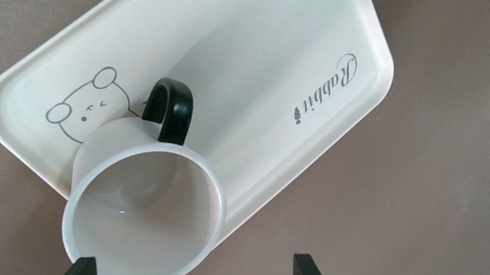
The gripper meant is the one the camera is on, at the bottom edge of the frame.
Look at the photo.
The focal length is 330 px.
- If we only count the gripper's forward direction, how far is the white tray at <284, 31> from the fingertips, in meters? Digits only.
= 0.14
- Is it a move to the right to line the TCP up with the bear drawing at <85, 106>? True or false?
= false
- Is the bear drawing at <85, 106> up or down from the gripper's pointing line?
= up
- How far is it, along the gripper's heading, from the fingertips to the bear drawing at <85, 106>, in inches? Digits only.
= 3
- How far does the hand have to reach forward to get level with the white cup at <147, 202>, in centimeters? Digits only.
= 12
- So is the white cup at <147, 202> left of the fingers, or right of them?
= left
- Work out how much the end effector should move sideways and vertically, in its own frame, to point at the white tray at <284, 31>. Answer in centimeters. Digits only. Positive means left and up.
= (-7, 14)
